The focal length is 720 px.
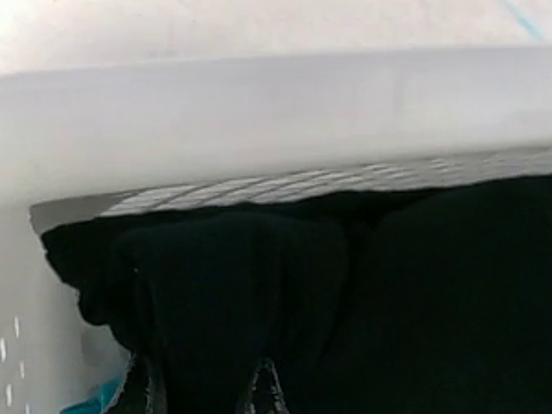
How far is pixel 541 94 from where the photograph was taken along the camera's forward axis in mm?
88

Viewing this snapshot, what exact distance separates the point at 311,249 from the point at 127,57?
68mm

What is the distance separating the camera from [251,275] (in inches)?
5.54

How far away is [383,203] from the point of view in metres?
0.173

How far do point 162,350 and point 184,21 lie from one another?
92 mm

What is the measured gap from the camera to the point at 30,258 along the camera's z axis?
165 millimetres

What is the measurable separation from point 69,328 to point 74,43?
0.070 m

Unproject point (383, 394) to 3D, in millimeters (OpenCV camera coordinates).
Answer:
(23, 40, 153)

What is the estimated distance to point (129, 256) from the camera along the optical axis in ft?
0.446

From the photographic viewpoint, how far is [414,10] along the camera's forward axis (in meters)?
0.208

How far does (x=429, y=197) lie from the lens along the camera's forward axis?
6.88 inches

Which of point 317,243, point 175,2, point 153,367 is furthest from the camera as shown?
point 175,2

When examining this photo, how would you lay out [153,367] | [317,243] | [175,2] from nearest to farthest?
[153,367] → [317,243] → [175,2]

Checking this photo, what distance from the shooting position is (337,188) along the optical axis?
168 mm

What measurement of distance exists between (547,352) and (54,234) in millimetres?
113

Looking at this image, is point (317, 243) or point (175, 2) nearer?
point (317, 243)

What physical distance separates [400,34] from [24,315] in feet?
0.414

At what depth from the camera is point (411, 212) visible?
172 mm

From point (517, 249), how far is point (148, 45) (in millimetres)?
102

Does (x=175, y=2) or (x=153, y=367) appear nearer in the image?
(x=153, y=367)

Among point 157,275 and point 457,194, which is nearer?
point 157,275

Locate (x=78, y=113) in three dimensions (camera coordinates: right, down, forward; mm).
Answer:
(-21, -10, 75)

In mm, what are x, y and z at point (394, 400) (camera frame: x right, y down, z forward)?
(26, 42, 153)
